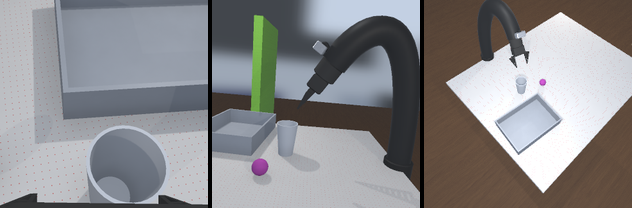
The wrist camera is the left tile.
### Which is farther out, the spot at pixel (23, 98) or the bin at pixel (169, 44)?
the bin at pixel (169, 44)

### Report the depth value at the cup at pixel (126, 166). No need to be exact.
12 in

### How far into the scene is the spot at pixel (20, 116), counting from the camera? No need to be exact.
14 in

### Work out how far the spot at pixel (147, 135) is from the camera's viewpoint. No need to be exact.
10 in

